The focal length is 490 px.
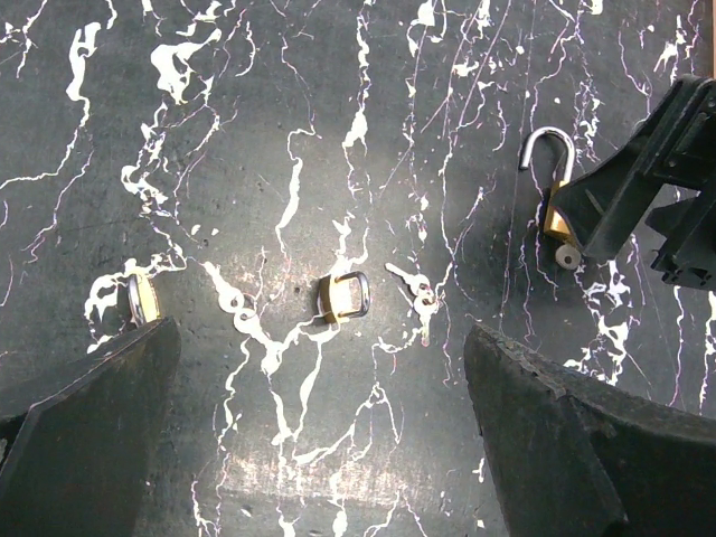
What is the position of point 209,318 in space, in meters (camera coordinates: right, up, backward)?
(-0.090, -0.030, -0.287)

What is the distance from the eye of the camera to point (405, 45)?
0.352 m

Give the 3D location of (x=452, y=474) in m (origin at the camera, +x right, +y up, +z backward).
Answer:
(0.062, -0.137, -0.323)

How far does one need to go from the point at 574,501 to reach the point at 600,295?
32.4 centimetres

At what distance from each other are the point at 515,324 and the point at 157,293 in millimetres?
242

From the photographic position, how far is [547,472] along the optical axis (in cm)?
9.6

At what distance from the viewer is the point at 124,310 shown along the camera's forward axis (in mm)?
273

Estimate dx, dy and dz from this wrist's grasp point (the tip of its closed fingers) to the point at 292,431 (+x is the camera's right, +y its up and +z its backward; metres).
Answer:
(-0.028, -0.081, -0.146)

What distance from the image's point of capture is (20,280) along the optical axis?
25.8cm

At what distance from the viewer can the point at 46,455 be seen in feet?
0.252

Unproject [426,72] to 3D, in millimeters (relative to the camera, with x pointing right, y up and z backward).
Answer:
(49, 142, -355)

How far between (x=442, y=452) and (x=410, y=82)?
0.257 meters

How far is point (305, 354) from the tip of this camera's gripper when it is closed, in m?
0.159

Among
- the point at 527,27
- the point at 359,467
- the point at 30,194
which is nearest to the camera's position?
the point at 30,194

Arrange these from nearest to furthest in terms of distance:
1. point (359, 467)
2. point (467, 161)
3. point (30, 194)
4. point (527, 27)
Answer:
1. point (30, 194)
2. point (359, 467)
3. point (467, 161)
4. point (527, 27)

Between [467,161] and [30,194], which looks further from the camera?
[467,161]

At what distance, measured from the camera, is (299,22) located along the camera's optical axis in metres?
0.329

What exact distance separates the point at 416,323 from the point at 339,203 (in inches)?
3.77

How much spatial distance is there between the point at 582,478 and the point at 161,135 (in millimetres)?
287

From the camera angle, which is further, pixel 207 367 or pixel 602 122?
pixel 602 122

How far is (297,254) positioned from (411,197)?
0.090 metres

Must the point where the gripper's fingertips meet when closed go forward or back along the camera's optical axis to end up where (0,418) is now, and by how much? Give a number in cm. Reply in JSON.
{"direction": "back", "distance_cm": 7.9}

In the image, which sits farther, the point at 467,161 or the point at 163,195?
the point at 467,161

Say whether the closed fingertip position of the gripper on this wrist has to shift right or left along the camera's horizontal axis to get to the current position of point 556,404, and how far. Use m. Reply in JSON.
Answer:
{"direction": "right", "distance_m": 0.050}

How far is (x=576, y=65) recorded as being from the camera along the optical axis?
398 millimetres

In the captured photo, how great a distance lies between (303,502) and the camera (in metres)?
0.291

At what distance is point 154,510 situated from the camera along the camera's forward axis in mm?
265
